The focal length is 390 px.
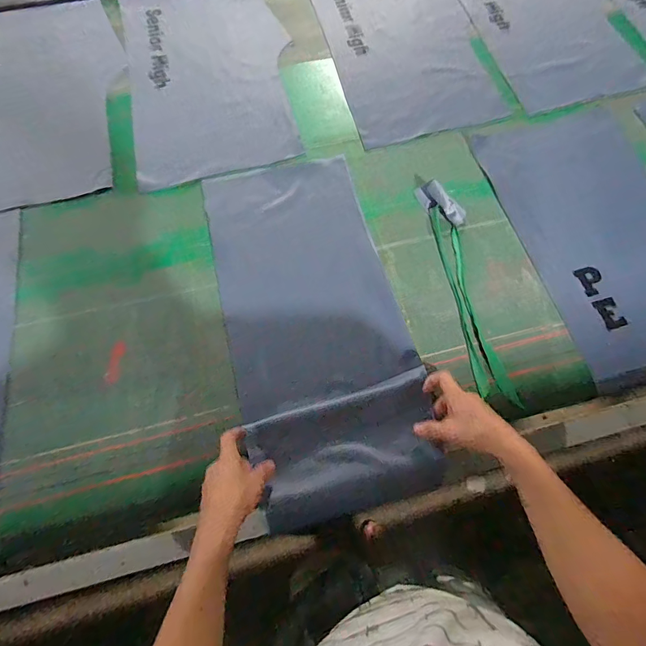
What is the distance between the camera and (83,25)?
0.93m

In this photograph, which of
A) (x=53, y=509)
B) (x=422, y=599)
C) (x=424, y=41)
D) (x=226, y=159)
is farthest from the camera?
(x=424, y=41)

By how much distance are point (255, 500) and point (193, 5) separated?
1203 mm

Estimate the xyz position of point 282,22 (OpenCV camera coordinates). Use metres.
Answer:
(-0.101, -0.762, 0.967)

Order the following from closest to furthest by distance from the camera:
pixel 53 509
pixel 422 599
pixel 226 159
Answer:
pixel 422 599, pixel 53 509, pixel 226 159

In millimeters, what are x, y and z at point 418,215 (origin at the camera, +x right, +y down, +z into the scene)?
(184, -209, 748)

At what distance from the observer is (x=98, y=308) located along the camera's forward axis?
2.199ft

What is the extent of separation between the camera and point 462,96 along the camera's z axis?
35.17 inches

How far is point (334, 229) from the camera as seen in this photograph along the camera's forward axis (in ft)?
2.46

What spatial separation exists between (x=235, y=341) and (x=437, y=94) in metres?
0.75

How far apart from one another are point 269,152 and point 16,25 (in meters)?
0.75

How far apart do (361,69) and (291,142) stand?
28.6 centimetres

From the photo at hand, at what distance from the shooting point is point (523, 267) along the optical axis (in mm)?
714

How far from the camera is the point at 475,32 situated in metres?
0.95

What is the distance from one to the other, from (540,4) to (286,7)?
0.70 metres

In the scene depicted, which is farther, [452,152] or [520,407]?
[452,152]

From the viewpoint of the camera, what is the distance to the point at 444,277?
0.70 meters

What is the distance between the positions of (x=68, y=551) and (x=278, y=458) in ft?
1.06

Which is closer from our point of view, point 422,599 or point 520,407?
point 422,599

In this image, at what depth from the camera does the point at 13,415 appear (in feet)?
2.00

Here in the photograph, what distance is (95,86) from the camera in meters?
0.88

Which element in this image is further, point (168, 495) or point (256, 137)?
point (256, 137)

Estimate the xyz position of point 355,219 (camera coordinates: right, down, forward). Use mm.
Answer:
(62, -201, 751)
